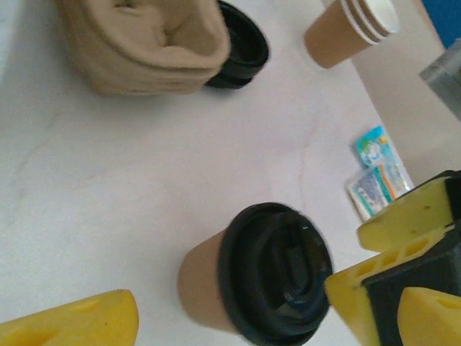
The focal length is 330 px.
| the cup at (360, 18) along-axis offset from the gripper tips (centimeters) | 39.2 |
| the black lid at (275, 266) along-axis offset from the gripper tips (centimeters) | 7.9 |
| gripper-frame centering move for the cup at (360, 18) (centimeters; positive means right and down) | 12.0, -8.1 |
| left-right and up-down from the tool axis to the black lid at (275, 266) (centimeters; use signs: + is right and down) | 0.5, 5.2 |
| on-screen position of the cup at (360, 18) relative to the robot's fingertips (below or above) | above |
